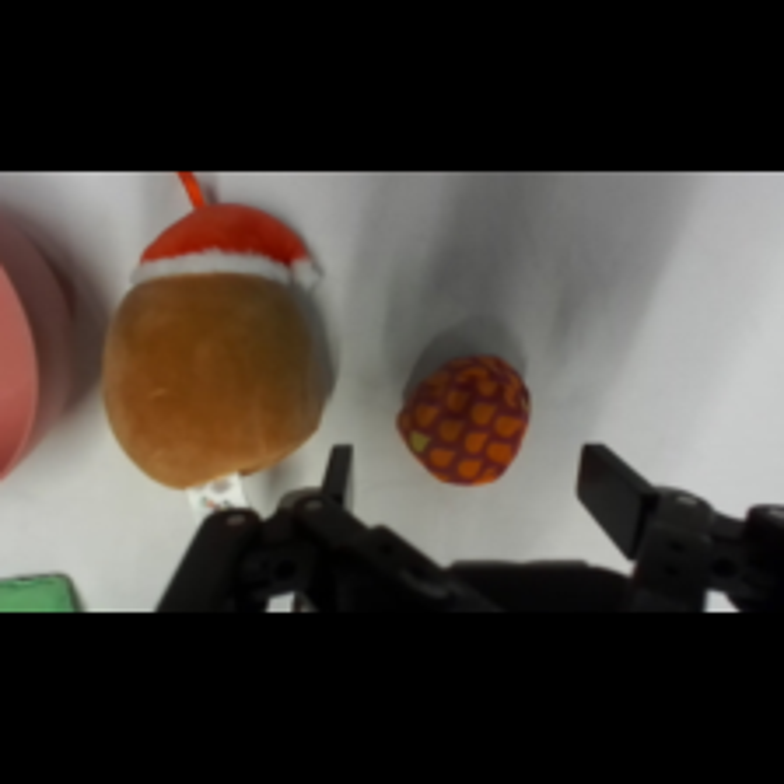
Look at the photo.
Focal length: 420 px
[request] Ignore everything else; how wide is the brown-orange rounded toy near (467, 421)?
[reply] I'd put it at 63 millimetres.
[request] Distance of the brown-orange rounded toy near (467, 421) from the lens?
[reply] It's 200 millimetres away.
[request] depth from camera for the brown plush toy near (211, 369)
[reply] The camera is 167 millimetres from the brown plush toy near (211, 369).
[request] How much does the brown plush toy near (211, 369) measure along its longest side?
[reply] It's about 129 millimetres long.
